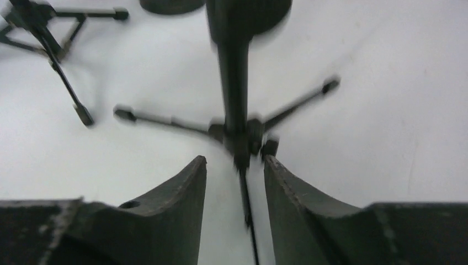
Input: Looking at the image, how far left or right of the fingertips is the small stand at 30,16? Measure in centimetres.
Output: 20.0 cm left.
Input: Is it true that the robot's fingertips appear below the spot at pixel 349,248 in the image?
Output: No.
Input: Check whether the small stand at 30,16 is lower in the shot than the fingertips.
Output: No.
